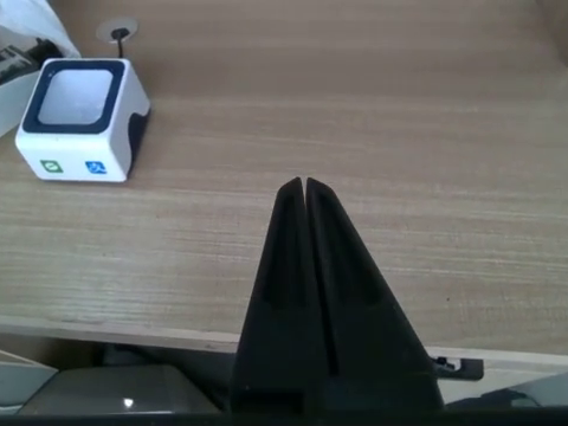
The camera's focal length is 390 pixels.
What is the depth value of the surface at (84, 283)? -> Depth: 32.0cm.
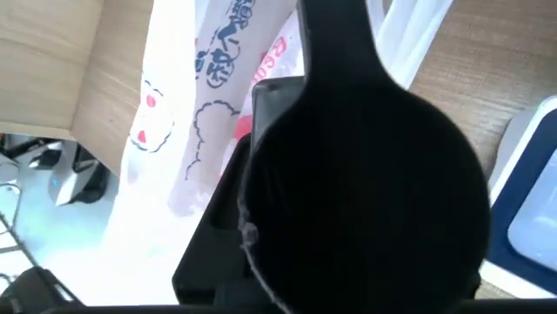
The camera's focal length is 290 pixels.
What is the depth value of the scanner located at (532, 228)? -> Depth: 13.7cm.
